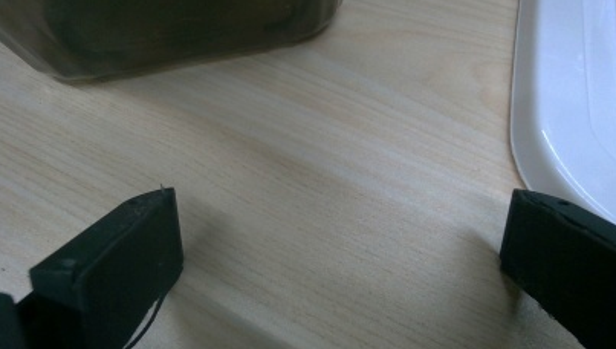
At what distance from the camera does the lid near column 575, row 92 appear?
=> 108 millimetres.
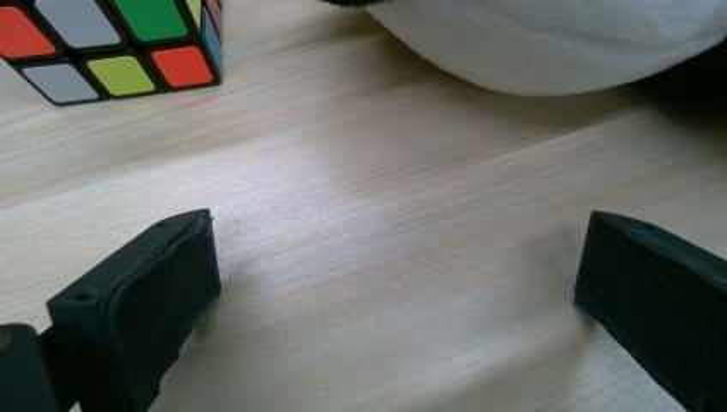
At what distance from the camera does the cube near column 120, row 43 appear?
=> 106 millimetres.
